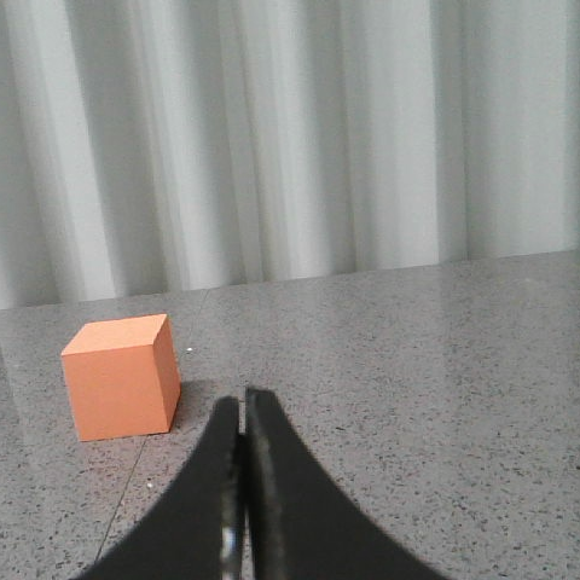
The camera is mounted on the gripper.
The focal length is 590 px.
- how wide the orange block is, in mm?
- 80 millimetres
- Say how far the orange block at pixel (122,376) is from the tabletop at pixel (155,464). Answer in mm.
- 61 millimetres
